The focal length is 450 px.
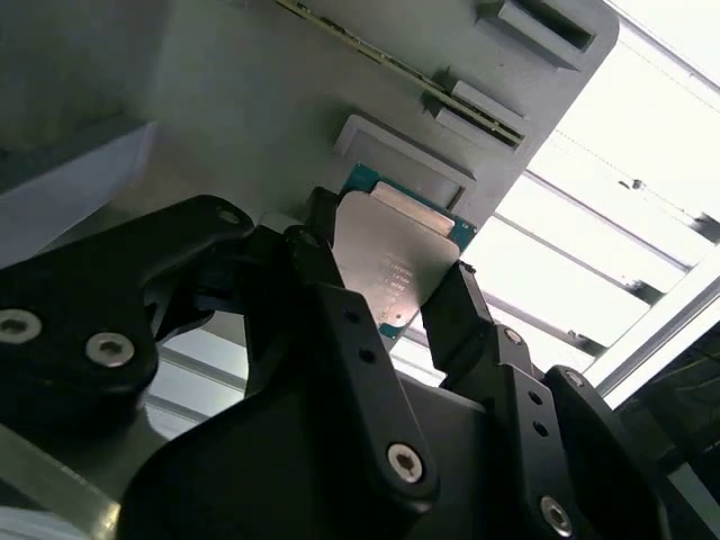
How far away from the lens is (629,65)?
0.171 metres

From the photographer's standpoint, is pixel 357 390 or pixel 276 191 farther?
pixel 276 191

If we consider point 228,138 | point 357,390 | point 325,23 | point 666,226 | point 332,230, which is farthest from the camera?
point 666,226

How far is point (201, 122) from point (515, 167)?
130 mm

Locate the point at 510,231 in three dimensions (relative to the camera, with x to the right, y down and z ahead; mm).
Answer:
(70, -17, 205)

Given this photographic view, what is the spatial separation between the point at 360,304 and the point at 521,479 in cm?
4.2

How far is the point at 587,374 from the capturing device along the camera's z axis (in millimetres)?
247

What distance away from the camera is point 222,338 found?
23.9 cm

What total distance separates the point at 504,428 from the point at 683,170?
0.569ft

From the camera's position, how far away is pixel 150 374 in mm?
62

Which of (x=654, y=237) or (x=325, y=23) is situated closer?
(x=325, y=23)

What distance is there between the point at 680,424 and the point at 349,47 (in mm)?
1515

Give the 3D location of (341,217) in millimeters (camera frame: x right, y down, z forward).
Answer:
(-5, -15, 135)

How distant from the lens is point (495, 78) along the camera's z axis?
168 mm

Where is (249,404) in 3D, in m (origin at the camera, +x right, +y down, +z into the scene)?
(-0.017, 0.022, 0.070)

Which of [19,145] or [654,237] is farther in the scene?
[654,237]

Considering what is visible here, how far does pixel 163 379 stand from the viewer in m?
0.256

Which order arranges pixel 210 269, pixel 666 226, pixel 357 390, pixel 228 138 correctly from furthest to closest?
pixel 666 226, pixel 228 138, pixel 210 269, pixel 357 390

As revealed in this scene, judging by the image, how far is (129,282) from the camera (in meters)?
0.074

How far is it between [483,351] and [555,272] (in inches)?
4.70

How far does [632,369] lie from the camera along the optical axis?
0.802 feet

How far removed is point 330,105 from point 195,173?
0.065 m

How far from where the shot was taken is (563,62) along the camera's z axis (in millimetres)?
148
